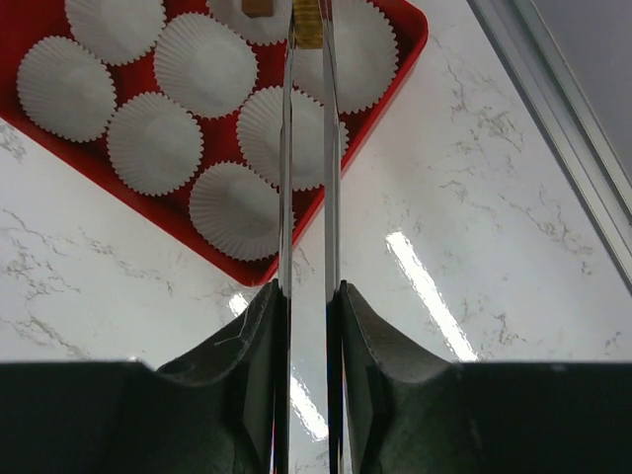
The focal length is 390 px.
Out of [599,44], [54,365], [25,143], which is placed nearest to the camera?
[54,365]

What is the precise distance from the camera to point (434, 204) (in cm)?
29.3

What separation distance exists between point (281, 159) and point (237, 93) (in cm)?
5.5

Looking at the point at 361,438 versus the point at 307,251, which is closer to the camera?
the point at 361,438

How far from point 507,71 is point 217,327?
29.9 centimetres

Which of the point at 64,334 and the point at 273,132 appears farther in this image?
the point at 64,334

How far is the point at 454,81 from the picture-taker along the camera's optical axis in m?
0.280

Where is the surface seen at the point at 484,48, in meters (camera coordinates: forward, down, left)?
(0.276, -0.136, -0.123)

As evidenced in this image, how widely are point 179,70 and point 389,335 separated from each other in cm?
25.7

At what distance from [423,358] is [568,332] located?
0.920ft

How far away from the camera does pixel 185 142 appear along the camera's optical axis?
0.919ft

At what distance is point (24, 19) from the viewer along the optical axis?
268mm

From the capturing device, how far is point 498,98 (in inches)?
10.96

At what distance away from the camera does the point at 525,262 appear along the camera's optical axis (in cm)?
29.0

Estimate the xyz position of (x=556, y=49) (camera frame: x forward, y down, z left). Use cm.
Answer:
(27.1, -13.4, -17.2)

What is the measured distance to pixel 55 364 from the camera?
1.35 inches

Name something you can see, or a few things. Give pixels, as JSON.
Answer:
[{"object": "brown chocolate", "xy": [257, 6]}, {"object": "tan chocolate", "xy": [307, 25]}]

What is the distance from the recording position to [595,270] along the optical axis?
28.5 cm
